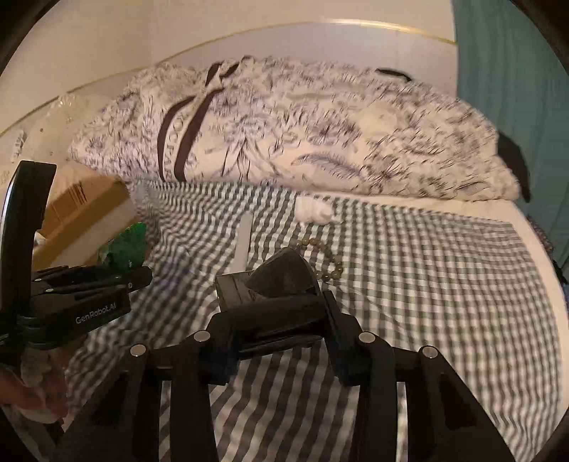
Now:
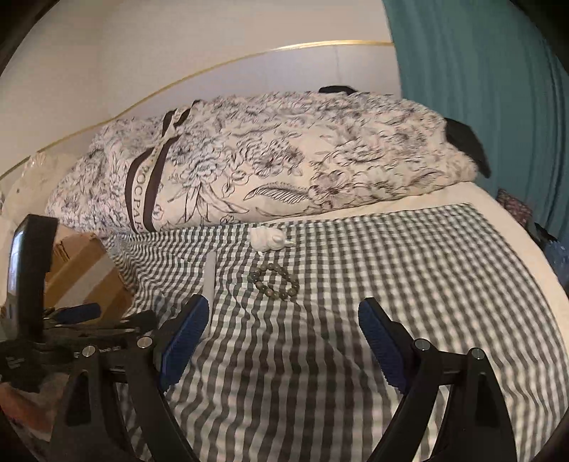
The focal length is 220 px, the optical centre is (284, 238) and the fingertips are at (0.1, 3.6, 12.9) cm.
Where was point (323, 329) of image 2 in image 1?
[365, 323]
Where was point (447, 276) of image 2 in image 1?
[484, 292]
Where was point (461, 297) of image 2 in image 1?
[493, 317]
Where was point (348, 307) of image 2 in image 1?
[391, 303]
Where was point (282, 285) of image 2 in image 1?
[324, 265]
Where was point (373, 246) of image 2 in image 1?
[420, 243]
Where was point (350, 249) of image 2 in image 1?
[397, 241]
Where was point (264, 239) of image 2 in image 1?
[310, 211]
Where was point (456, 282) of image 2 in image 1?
[491, 301]
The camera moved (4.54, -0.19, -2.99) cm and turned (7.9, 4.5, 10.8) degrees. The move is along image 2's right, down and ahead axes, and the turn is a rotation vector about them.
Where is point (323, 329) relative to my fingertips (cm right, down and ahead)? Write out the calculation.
Same point in image 1: (365, 323)
Lens distortion: too large to triangulate
Depth by eye: about 24.1 cm
Right of the camera: about 4.5 cm
Down from the camera: about 10.7 cm
From the fingertips = (right, down, depth) - fingertips = (4.5, 10.7, 24.1) - (0.1, 3.6, 12.9) = (4.4, 7.1, 11.2) cm
Would the fingertips close on that exact spot? no
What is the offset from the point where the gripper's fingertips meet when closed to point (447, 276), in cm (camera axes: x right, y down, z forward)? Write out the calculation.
Same point in image 1: (484, 292)
Lens distortion: too large to triangulate
Depth by eye: about 25.1 cm
Right of the camera: about 23.6 cm
Down from the camera: about 5.5 cm
From the fingertips = (right, down, depth) - fingertips = (23.6, 5.5, 25.1) - (0.1, 3.6, 12.9) = (23.5, 1.9, 12.2) cm
Would the fingertips close on that exact spot? no
